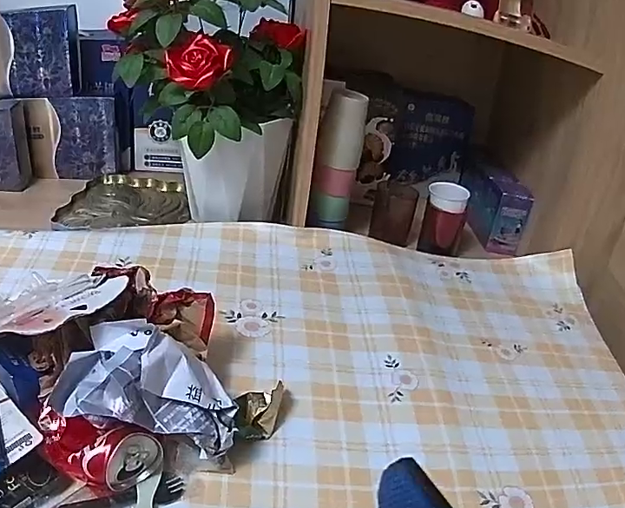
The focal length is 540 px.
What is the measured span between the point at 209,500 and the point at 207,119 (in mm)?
431

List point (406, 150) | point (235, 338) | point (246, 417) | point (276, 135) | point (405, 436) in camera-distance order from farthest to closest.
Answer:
point (406, 150) > point (276, 135) > point (235, 338) > point (405, 436) > point (246, 417)

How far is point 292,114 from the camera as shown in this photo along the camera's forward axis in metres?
0.737

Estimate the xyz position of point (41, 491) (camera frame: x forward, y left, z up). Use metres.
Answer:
(0.339, 0.200, -0.180)

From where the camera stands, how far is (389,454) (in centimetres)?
46.5

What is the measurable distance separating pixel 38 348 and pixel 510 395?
1.614ft

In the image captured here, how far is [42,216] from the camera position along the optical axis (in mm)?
790

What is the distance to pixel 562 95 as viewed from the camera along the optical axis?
77.2cm

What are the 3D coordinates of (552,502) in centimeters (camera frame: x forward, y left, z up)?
(44.4, -24.9, -22.3)

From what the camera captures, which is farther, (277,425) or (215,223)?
(215,223)

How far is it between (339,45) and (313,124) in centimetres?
35.0

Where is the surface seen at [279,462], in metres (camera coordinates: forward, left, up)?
(0.435, 0.023, -0.177)

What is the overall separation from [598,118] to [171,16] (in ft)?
1.984

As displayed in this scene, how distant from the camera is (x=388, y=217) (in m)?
0.850

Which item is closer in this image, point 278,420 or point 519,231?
point 278,420

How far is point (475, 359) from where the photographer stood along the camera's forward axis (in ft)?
1.994

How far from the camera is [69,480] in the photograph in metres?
0.371

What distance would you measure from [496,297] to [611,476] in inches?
12.41

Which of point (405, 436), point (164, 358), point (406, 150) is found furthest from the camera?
point (406, 150)

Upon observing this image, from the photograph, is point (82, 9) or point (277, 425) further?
point (82, 9)

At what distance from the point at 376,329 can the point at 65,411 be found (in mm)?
384

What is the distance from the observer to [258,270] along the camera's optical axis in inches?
27.05

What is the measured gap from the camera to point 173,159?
3.172 feet
